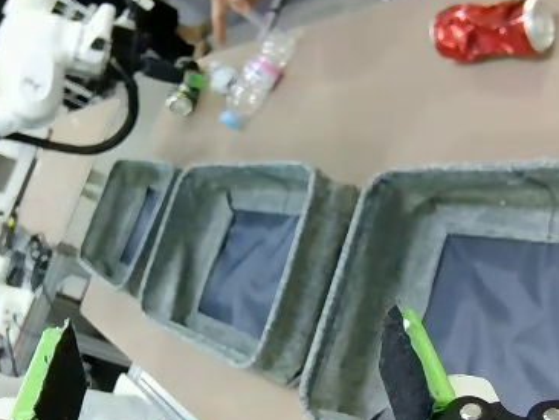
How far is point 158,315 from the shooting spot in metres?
0.74

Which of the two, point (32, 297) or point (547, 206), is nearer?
point (547, 206)

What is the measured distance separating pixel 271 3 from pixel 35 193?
1778 mm

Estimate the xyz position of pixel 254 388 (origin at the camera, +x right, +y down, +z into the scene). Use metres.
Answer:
(-0.025, 0.205, 0.619)

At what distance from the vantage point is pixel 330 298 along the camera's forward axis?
0.46 meters

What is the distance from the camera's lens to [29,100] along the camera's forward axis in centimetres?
78.7

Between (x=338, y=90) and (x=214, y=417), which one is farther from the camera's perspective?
(x=338, y=90)

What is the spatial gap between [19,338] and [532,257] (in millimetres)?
1861

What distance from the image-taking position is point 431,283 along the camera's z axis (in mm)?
485

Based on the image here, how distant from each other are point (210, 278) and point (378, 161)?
297 mm

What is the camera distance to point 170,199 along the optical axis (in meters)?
0.83

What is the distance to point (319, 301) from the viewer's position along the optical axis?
0.55m

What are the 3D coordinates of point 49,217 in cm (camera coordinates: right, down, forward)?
(-92.2, 3.6, 211.7)

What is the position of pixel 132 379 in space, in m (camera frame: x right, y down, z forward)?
(-0.306, 0.366, 1.126)

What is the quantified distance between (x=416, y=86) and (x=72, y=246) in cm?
165.6

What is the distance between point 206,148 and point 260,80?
17.9cm

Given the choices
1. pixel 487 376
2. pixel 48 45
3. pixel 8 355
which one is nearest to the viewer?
pixel 487 376

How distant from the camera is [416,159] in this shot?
56.9 cm

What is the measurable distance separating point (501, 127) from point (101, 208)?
31.19 inches

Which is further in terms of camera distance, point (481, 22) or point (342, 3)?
point (342, 3)

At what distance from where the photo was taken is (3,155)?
593.0 cm

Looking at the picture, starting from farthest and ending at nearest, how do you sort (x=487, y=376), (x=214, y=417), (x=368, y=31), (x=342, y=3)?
(x=342, y=3)
(x=368, y=31)
(x=214, y=417)
(x=487, y=376)

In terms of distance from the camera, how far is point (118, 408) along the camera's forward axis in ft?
3.30
